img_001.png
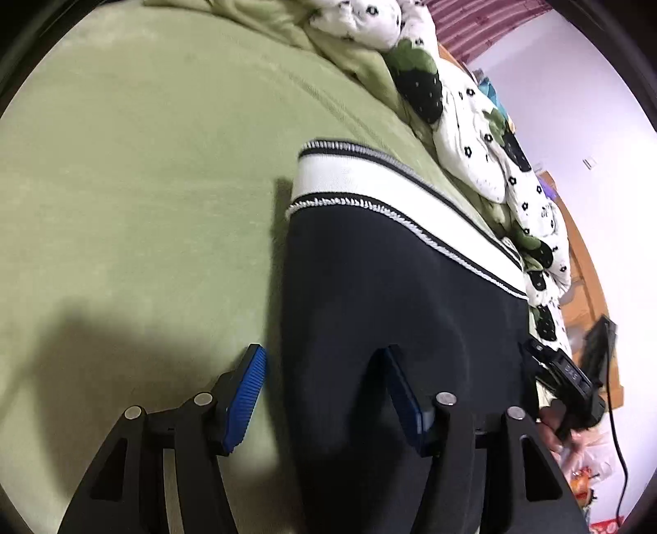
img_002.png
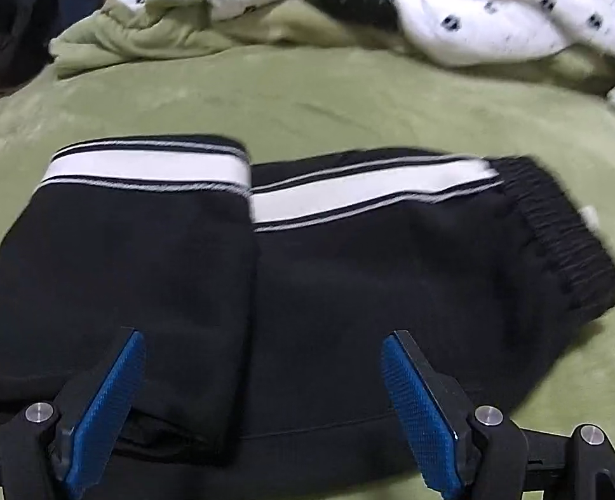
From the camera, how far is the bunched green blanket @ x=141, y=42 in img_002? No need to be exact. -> Roughly 25 inches.
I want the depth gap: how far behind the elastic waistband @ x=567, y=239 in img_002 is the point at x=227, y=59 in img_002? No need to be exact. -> Roughly 15 inches.
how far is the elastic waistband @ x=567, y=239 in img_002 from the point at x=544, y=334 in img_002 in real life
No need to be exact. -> Roughly 3 inches.
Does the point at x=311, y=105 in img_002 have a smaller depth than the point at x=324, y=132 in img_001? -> No.
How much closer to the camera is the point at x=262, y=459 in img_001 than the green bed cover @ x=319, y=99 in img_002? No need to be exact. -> 15 inches.
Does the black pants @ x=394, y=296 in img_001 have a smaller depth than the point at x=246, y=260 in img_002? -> Yes.
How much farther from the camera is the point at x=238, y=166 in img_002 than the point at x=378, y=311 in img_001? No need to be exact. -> 6 inches.
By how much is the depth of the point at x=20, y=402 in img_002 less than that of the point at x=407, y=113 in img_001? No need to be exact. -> 12 inches.
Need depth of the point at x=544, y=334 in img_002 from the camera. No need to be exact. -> Roughly 8 inches.
